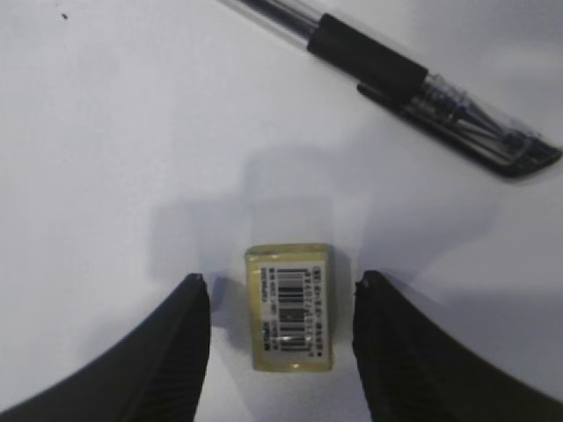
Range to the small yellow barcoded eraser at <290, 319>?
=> Roughly 4.5 in from the viewpoint.
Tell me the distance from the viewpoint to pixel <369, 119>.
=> Pixel <369, 119> sits about 4.7 in away.
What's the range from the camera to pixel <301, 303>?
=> 4.5 in or so.
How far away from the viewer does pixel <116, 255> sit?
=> I'd estimate 5.1 in.
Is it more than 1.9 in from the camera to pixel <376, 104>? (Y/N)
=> Y
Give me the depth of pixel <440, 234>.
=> The camera is 4.7 in from pixel <440, 234>.
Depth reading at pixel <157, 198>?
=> The depth is 5.0 in.
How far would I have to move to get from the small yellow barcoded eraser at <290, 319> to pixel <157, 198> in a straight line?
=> About 2.0 in.
